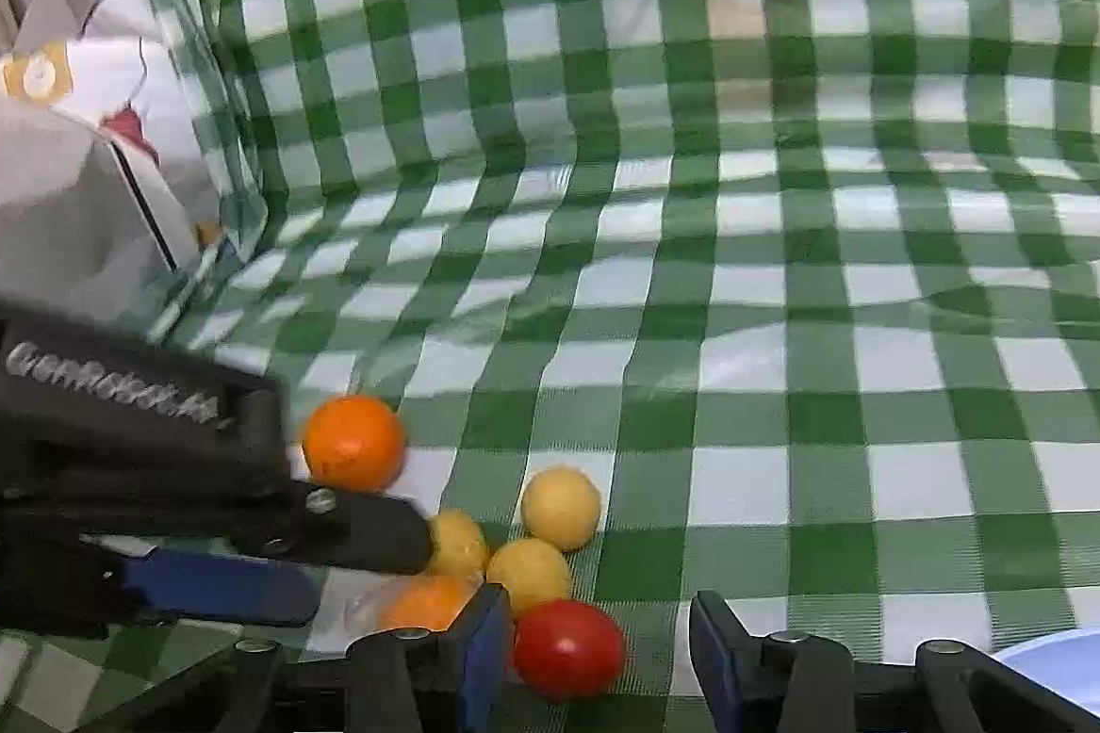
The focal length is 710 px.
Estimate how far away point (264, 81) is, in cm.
41.1
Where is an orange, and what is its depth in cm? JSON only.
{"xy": [352, 438], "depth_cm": 24.8}
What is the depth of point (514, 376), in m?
0.290
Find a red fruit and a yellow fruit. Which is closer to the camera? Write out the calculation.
Red fruit: at (567, 646), depth ≈ 18.7 cm
Yellow fruit: at (562, 502), depth ≈ 22.5 cm
Comparison: 18.7 < 22.5
Answer: red fruit
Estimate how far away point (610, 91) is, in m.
0.399
